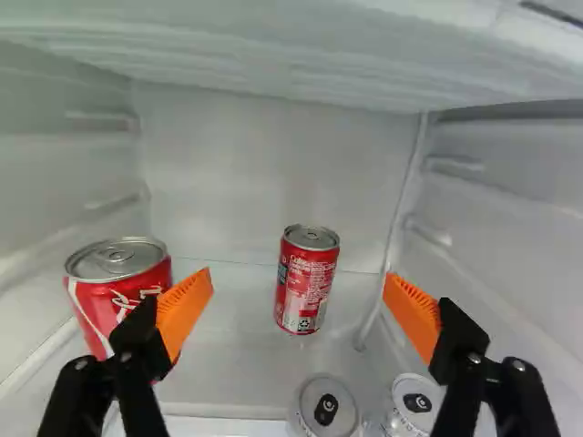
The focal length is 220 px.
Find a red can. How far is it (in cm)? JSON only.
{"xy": [307, 287], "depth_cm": 19.8}
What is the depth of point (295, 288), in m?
0.201
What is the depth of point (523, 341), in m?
0.163
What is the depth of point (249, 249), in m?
0.337
